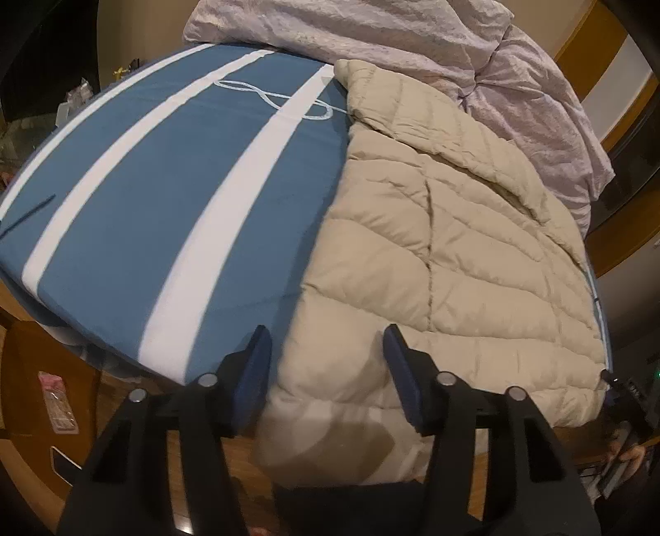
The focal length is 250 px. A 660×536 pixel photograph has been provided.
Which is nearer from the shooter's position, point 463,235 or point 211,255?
point 211,255

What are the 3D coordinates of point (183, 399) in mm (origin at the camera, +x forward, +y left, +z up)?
(62, 46, -41)

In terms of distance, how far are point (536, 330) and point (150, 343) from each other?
0.28 metres

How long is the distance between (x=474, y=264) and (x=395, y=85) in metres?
0.27

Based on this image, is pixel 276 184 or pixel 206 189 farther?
pixel 276 184

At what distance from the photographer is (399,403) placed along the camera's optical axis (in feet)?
0.38

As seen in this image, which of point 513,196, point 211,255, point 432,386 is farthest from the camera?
point 513,196

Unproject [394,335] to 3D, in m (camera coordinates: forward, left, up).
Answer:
(0.107, -0.029, -0.030)

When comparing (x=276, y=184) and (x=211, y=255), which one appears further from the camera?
(x=276, y=184)

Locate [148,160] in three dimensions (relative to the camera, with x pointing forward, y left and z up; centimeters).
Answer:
(14.8, 14.2, 8.5)

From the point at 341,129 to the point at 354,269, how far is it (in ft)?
0.61

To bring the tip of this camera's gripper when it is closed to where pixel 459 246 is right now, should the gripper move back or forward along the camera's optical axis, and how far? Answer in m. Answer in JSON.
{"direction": "forward", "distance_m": 0.041}

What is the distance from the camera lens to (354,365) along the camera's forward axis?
10.8 cm

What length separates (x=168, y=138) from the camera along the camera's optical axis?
0.540 feet

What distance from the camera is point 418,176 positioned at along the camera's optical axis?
19.5cm

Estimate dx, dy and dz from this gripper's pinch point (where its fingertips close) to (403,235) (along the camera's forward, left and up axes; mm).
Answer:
(21, -46, 55)

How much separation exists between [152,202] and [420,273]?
0.18 m

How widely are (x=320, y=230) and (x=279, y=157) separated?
0.09 metres

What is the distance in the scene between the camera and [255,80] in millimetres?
253

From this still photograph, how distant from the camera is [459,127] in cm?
26.7

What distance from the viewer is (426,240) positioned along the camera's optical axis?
162 millimetres

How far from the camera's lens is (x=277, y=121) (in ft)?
0.70

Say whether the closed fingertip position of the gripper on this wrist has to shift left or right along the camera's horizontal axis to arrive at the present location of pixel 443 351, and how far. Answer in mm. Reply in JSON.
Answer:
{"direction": "right", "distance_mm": 69}

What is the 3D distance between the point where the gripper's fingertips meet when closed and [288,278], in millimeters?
39

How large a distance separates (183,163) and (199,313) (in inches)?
4.70

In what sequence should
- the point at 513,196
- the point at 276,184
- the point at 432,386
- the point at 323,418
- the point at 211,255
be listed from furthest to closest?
1. the point at 513,196
2. the point at 276,184
3. the point at 211,255
4. the point at 323,418
5. the point at 432,386

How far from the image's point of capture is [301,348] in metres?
0.10
